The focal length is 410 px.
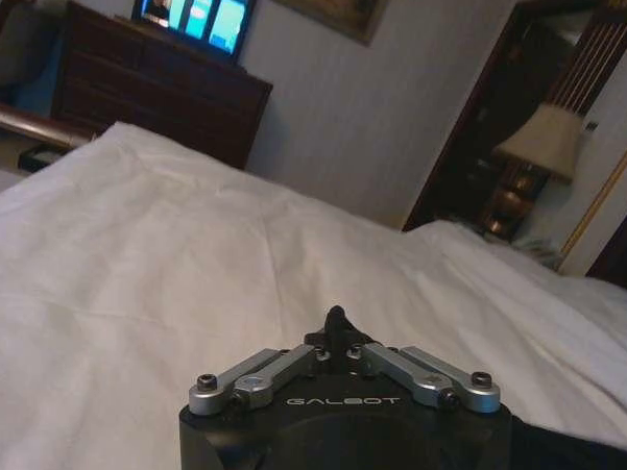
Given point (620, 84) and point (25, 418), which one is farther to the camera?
point (620, 84)

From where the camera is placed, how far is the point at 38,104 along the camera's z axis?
2.63 metres

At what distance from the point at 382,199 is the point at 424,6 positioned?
4.757 feet

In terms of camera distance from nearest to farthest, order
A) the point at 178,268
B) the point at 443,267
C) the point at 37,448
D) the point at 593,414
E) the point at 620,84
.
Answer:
the point at 37,448 → the point at 178,268 → the point at 593,414 → the point at 443,267 → the point at 620,84

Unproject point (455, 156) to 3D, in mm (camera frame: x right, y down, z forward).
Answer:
(1140, -627, 3335)

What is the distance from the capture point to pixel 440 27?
306.5 cm

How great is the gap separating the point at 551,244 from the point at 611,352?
1.34 metres

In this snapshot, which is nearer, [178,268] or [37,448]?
[37,448]

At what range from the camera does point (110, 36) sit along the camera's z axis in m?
2.23

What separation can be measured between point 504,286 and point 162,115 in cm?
211.5

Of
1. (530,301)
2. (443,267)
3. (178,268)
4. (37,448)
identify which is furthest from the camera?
(443,267)

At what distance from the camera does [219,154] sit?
2.60 meters

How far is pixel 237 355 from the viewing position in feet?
1.43

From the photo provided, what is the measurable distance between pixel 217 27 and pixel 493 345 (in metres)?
2.71

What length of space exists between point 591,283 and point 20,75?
116.65 inches

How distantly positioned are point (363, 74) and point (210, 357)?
300.1cm

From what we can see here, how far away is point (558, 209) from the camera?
224.2 centimetres

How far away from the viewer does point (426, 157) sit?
135.24 inches

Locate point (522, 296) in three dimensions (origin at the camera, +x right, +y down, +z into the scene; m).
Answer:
(0.532, 0.158, 1.049)

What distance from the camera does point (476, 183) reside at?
3353mm

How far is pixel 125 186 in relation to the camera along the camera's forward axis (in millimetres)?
765

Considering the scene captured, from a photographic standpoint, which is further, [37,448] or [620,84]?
[620,84]

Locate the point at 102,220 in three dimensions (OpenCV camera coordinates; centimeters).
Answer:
(-31.3, -2.1, 60.7)
